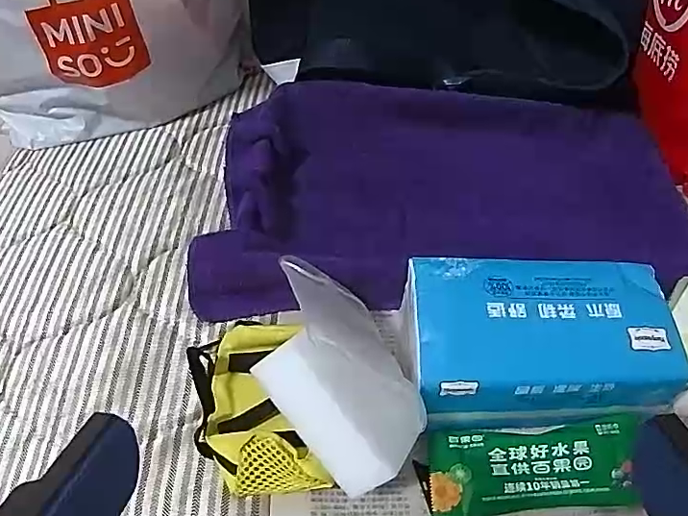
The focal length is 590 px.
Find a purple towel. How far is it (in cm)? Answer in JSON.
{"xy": [356, 178], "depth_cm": 46.5}
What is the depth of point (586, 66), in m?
0.496
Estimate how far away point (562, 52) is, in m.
0.514
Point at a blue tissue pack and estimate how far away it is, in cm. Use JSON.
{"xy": [510, 343], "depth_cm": 29.5}
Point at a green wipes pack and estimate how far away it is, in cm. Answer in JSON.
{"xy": [489, 473], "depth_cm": 29.5}
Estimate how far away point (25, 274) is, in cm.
37.8
